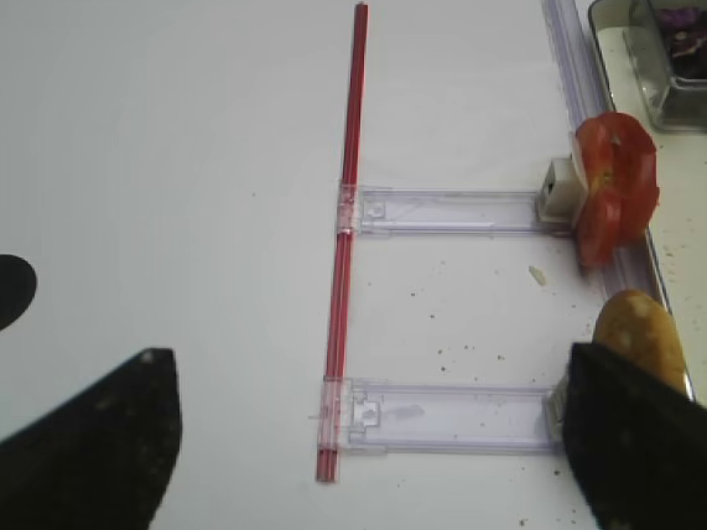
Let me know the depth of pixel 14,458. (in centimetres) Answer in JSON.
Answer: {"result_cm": 7.9}
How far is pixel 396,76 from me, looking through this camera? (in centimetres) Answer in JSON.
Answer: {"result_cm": 47.7}
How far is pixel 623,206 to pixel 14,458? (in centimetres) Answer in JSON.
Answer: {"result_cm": 32.4}
